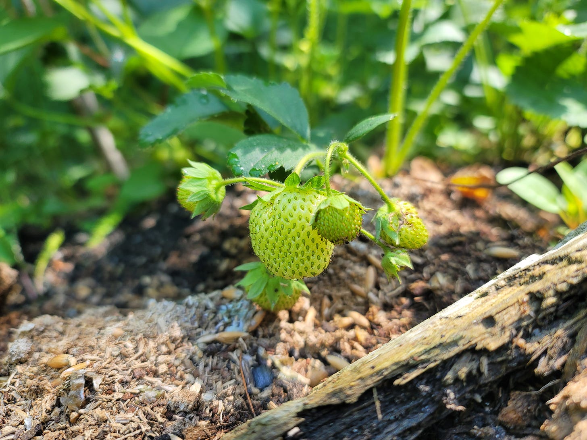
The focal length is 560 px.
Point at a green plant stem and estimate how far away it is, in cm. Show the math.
Position in the image: (249, 179)
Edge pixels: (218, 182), (284, 185)
Size in pixels = sqrt((284 - 218)^2 + (185 - 182)^2) = 66 px
True size: about 1.8 cm
Distance from the camera = focal length * true size / size in pixels = 560 * 1.8 / 66 = 15.3 cm
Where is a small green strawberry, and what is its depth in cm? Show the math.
Position in the image: (290, 231)
Edge pixels: (285, 181), (299, 278)
Size in pixels = sqrt((299 - 285)^2 + (278 - 181)^2) = 98 px
True size: about 2.6 cm
Distance from the camera = focal length * true size / size in pixels = 560 * 2.6 / 98 = 14.9 cm
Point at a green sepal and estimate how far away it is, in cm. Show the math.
Position in the image: (267, 283)
Edge pixels: (234, 269), (309, 294)
Size in pixels = sqrt((309 - 234)^2 + (294 - 269)^2) = 79 px
True size: about 2.3 cm
Distance from the camera = focal length * true size / size in pixels = 560 * 2.3 / 79 = 16.3 cm
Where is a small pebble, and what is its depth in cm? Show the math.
Position in the image: (502, 252)
Edge pixels: (485, 250), (519, 254)
Size in pixels = sqrt((519 - 485)^2 + (254 - 250)^2) = 34 px
True size: about 1.1 cm
Distance from the camera = focal length * true size / size in pixels = 560 * 1.1 / 34 = 18.1 cm
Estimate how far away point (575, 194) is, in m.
0.192
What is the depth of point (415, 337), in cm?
14.3
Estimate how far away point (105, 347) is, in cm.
16.3
